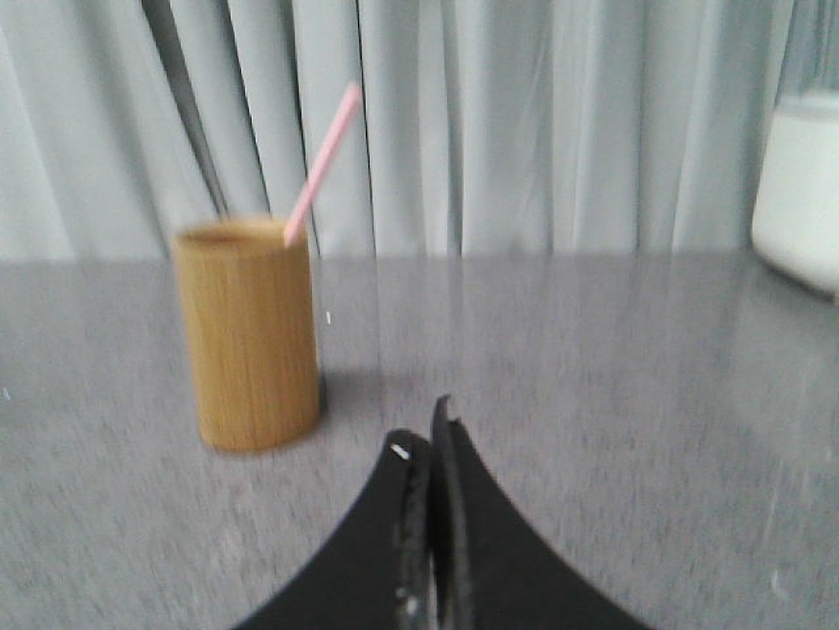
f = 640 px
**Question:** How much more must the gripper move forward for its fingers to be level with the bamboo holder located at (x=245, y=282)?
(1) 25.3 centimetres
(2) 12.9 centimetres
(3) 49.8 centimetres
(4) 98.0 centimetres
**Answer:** 1

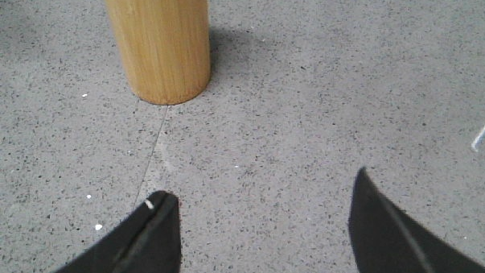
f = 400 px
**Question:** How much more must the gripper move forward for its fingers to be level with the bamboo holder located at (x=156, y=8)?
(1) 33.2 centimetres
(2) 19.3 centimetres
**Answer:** 2

